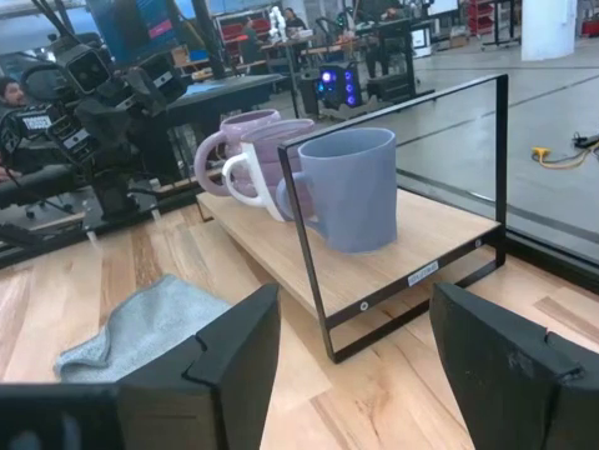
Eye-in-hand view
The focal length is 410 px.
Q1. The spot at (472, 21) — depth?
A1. 5.88 m

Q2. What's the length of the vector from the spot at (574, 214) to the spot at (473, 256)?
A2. 2.13 m

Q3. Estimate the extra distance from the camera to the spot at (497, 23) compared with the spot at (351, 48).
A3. 0.94 m

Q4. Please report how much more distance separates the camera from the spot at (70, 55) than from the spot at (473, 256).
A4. 0.12 m

